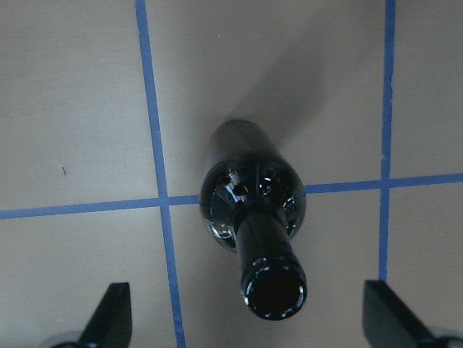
**Question:** Is the bottle at a distance of less than 59 mm from the tips of the gripper fingers? Return a boolean.
**Answer:** False

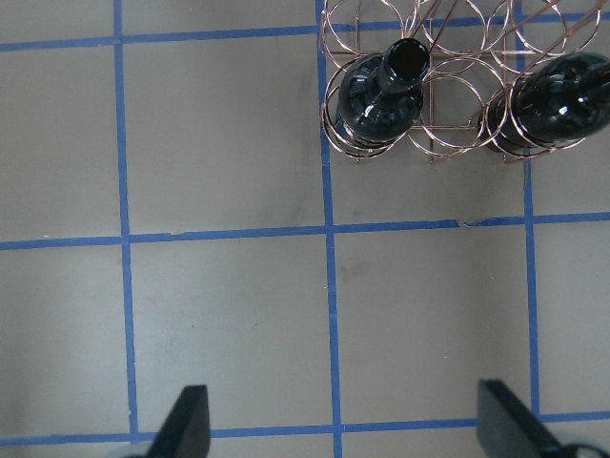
**Question:** Is the bottle at pixel (379, 105) at a distance of less than 600 mm from the tips of the gripper fingers? Return a boolean.
**Answer:** True

